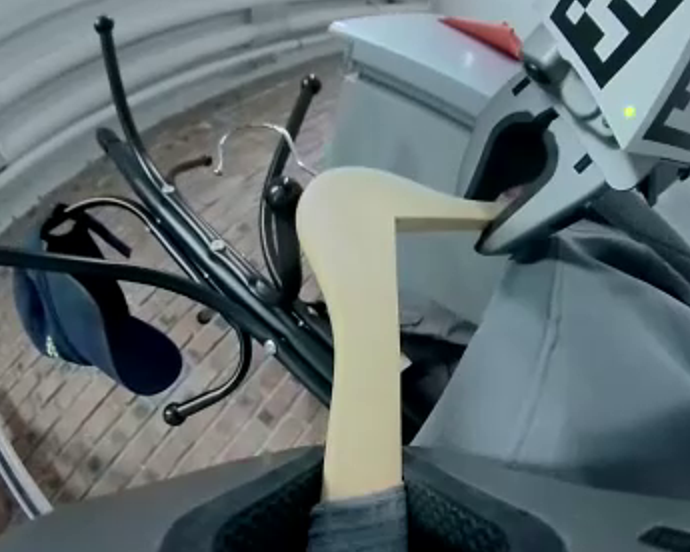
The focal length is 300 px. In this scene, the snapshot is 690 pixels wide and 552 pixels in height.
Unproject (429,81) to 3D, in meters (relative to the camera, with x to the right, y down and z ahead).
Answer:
(0.089, -0.213, 0.294)

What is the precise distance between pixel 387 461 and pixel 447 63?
385mm

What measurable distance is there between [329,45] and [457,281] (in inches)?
78.75

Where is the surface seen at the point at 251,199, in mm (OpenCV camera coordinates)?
(-312, -259, 976)

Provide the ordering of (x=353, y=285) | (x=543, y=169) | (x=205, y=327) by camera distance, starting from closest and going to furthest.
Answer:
1. (x=353, y=285)
2. (x=543, y=169)
3. (x=205, y=327)

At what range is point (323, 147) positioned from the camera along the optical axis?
47.18 inches

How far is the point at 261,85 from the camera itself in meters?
1.442

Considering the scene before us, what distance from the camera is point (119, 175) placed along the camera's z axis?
952mm

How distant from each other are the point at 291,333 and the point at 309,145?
113.0cm

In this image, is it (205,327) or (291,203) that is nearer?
(291,203)

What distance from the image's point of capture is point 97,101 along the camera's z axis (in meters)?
0.815

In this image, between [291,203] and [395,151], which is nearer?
[291,203]

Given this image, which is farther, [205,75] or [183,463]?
[205,75]

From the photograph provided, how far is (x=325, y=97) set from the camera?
1.454 meters

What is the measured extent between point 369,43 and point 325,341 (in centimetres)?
32.6

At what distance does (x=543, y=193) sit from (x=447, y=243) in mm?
281

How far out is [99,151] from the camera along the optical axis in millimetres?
986

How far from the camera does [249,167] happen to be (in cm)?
106.3

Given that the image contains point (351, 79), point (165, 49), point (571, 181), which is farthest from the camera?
point (165, 49)

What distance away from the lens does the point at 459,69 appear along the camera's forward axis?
0.295 meters

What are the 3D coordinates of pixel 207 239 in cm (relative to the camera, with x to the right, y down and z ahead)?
(-12.3, -3.4, 25.7)

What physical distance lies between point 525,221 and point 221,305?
0.225 m

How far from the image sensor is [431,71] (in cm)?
28.6
